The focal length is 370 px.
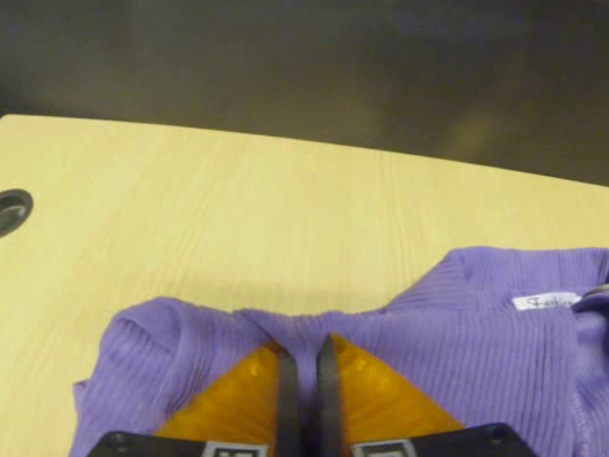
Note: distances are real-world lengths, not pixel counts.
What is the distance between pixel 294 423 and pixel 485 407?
0.09 meters

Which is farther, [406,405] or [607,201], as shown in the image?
[607,201]

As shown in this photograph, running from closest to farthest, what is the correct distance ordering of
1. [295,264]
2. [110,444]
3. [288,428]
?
[110,444] → [288,428] → [295,264]

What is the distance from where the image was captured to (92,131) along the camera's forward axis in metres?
0.28

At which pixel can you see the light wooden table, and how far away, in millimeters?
(255, 204), 232 millimeters

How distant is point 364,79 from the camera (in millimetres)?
240

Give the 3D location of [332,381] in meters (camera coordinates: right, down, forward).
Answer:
(0.009, 0.057, 0.110)

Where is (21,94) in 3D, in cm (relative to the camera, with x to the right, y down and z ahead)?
(-30.5, -15.2, 28.1)

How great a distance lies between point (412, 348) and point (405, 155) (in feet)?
0.65

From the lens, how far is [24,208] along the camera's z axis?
0.676 feet

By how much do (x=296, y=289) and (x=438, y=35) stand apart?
20.5 centimetres

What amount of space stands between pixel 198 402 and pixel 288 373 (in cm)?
3.3

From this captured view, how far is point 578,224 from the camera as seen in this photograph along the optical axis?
0.806 feet

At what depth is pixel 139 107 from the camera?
0.28 meters

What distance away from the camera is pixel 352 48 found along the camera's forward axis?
221 mm

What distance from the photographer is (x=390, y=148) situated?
28.8 centimetres

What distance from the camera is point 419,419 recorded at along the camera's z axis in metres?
0.09

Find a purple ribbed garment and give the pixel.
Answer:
(484, 354)

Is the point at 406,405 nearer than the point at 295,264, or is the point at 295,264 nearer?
the point at 406,405
